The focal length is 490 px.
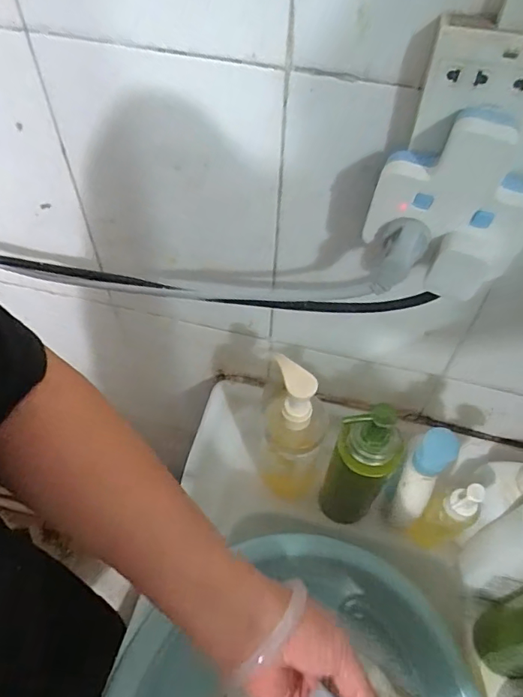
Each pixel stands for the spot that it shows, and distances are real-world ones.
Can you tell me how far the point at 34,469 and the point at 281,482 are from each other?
35.6 cm

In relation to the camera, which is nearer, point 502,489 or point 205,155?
point 205,155

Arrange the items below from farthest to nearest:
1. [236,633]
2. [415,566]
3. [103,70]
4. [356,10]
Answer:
[415,566], [356,10], [103,70], [236,633]

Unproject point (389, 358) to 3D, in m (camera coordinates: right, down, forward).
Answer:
(0.145, 0.011, 0.555)

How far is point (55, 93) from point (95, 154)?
5.4 centimetres

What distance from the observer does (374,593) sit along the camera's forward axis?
49.8 cm

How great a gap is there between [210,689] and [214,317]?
1.283 ft

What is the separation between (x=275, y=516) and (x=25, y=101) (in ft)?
1.63

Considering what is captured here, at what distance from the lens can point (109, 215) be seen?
503 millimetres

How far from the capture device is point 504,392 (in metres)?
0.55

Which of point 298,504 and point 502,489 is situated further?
point 298,504

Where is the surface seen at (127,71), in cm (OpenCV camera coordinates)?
(-10.1, -20.8, 38.1)

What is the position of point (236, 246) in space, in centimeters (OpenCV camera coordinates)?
(-2.4, -9.9, 48.7)

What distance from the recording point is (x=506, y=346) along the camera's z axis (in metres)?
0.49

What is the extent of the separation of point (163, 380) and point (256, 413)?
14.4cm

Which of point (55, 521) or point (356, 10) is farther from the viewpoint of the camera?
point (356, 10)

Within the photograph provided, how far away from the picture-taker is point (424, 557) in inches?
21.97

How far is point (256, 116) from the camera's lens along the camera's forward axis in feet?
1.25

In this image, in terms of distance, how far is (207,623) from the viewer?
30.9 cm

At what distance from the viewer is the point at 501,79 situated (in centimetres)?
30.2

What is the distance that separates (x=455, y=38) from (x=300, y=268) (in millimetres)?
229

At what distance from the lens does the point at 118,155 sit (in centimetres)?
44.5

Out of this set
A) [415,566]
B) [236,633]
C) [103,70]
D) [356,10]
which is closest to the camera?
[236,633]
